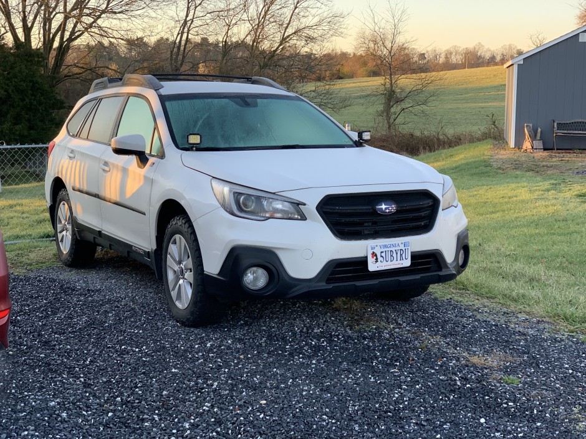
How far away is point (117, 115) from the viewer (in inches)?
231

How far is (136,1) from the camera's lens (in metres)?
23.9

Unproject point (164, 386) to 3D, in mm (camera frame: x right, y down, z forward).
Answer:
(-737, 961, 3672)

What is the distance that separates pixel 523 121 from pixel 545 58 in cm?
208

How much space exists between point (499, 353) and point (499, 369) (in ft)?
1.00

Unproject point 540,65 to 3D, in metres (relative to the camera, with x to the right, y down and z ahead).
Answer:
(7.85, -4.90, 20.23)

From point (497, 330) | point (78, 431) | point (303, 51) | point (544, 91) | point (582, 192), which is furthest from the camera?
point (303, 51)

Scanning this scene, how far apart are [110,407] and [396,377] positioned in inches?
64.5

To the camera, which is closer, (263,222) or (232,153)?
(263,222)

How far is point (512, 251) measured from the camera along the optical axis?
7.64 meters

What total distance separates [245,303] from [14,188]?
14.9 m

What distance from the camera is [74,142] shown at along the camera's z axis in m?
6.50

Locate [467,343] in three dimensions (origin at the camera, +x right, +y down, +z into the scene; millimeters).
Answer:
(1209, 858, 4414)

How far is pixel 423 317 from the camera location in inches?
195

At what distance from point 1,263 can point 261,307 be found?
2.28 meters

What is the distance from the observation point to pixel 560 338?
15.0 feet

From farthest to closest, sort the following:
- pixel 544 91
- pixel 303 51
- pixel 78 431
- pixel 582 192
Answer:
pixel 303 51 → pixel 544 91 → pixel 582 192 → pixel 78 431

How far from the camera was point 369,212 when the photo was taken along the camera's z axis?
165 inches

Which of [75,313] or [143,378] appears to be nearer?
[143,378]

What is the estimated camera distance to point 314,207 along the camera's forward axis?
13.4 ft

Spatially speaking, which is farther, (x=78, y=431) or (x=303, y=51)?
(x=303, y=51)

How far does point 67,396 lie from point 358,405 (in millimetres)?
1616

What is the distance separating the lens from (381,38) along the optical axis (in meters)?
35.2
